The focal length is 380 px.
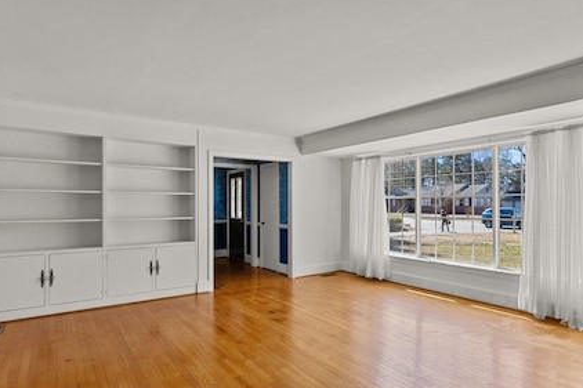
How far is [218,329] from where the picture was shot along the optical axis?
4.14 meters

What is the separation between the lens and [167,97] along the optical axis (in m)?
4.50

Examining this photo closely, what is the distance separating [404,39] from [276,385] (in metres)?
2.68

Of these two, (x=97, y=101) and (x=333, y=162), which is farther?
(x=333, y=162)

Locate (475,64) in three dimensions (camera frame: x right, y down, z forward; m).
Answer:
(1.58, -1.11, 3.18)

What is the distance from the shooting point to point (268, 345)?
3571mm

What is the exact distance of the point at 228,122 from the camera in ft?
18.7

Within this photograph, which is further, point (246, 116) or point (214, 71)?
point (246, 116)

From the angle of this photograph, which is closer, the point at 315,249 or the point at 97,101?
the point at 97,101

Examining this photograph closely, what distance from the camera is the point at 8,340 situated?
402 cm

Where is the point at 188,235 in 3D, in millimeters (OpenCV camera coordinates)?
(-1559, 649, 6111)

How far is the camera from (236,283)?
652 cm

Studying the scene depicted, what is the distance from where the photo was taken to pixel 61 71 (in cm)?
375

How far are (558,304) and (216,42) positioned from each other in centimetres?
440

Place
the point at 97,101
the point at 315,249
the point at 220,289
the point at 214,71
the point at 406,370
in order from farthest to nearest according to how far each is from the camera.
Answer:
the point at 315,249
the point at 220,289
the point at 97,101
the point at 214,71
the point at 406,370

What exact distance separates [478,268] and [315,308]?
7.54 ft

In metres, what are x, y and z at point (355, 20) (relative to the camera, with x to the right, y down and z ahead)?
(0.43, -1.13, 2.52)

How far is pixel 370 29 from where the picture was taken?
2644 millimetres

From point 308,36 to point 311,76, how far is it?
0.86 meters

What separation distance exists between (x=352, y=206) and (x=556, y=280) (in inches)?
142

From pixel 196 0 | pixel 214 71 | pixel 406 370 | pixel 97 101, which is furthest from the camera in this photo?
pixel 97 101

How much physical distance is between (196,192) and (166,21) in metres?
3.49

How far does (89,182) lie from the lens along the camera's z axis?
5490 millimetres
